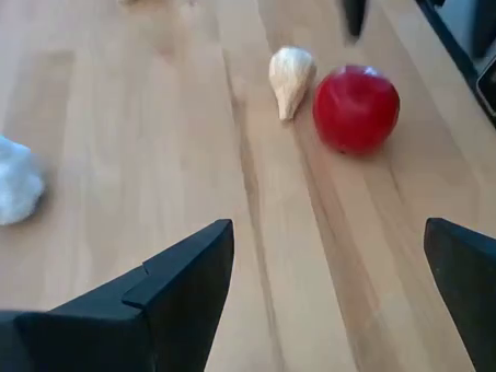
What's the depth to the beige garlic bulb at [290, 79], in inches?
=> 11.9 inches
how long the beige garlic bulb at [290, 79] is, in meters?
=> 0.062 meters
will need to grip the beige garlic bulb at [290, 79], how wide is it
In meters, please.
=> 0.035 meters
